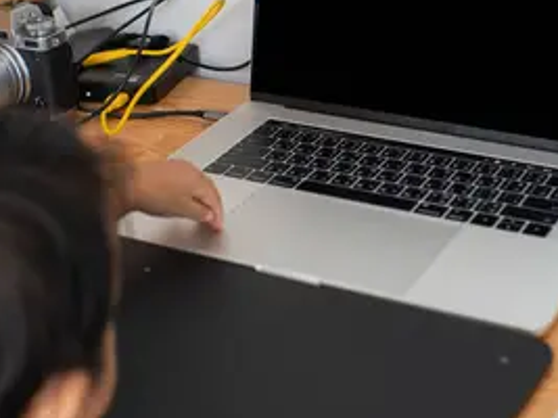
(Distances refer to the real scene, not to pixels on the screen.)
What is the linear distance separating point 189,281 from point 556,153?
1.11 feet

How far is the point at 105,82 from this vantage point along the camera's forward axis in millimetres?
1190

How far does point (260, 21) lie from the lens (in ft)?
3.66

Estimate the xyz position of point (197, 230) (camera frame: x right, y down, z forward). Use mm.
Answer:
(-63, 17, 941)

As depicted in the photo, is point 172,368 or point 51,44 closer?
point 172,368

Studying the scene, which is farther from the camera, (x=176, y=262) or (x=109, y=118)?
(x=109, y=118)

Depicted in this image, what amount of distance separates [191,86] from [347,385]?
55 centimetres

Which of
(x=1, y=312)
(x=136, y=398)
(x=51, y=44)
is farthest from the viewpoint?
(x=51, y=44)

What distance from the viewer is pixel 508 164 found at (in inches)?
39.4

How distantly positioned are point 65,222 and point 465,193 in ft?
1.42

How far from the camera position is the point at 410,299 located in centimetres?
84

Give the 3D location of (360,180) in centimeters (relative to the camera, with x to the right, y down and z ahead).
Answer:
(7, -2, 99)

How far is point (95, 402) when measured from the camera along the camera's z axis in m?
0.68

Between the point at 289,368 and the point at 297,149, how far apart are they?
1.02 feet

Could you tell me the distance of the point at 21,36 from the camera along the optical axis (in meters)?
1.16

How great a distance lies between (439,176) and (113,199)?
0.37 metres

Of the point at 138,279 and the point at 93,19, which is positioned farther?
the point at 93,19

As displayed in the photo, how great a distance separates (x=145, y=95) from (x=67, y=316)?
2.00 ft

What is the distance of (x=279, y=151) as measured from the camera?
3.44 feet

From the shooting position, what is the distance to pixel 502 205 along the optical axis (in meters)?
0.94

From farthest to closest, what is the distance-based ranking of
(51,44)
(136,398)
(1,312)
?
(51,44), (136,398), (1,312)

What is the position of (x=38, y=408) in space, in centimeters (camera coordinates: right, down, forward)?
(-12, 10, 63)

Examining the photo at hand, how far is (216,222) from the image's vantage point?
94cm
